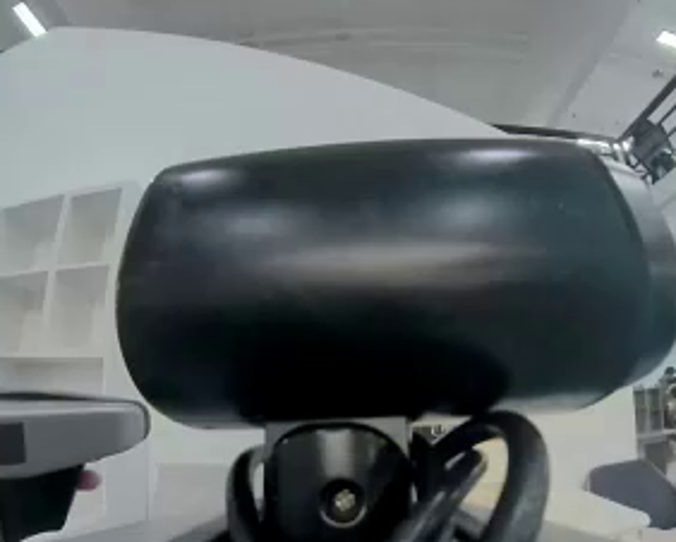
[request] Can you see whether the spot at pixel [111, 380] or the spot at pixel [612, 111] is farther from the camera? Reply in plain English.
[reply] When the spot at pixel [111, 380] and the spot at pixel [612, 111] are compared by camera distance, the farther is the spot at pixel [612, 111].
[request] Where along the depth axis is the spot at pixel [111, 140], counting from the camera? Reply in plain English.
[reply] Looking through the camera, the spot at pixel [111, 140] is about 5.0 feet away.
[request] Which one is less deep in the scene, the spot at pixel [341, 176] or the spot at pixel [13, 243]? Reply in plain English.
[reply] Between the spot at pixel [341, 176] and the spot at pixel [13, 243], the one closer to the camera is the spot at pixel [341, 176].
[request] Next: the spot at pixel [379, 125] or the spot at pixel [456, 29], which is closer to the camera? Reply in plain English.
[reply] Between the spot at pixel [379, 125] and the spot at pixel [456, 29], the one that comes first in depth is the spot at pixel [379, 125].
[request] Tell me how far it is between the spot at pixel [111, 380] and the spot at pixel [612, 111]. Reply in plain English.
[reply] Measured in 3D, the distance from the spot at pixel [111, 380] to the spot at pixel [612, 111] is 19.8 feet.
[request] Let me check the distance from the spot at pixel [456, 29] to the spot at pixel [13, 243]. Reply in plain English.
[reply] Measured in 3D, the distance from the spot at pixel [456, 29] to the spot at pixel [13, 243] is 15.1 feet.
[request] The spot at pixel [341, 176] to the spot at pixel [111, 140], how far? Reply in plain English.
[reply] From the spot at pixel [341, 176] to the spot at pixel [111, 140] it is 6.2 feet.
